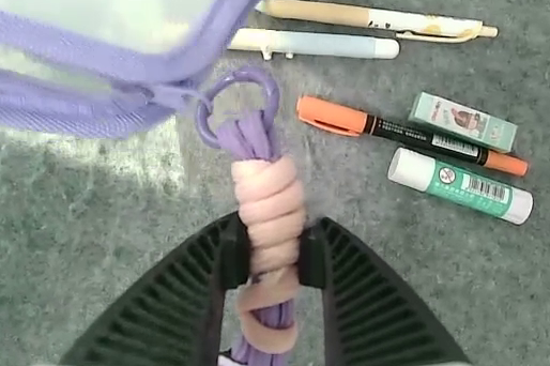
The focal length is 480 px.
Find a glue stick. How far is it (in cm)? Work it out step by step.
Position in the image: (460, 186)
Endpoints: (390, 161), (530, 212)
Size in pixels = sqrt((530 - 390)^2 + (212 - 161)^2) = 149 px
True size ≈ 8.3 cm
Distance = focal length * true size / size in pixels = 480 * 8.3 / 149 = 26.7 cm
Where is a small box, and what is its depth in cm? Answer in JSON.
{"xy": [462, 121], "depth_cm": 27.1}
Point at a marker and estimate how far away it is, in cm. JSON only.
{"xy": [407, 134], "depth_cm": 27.7}
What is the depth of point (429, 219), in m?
0.29
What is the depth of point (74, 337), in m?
0.28
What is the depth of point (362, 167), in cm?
28.6
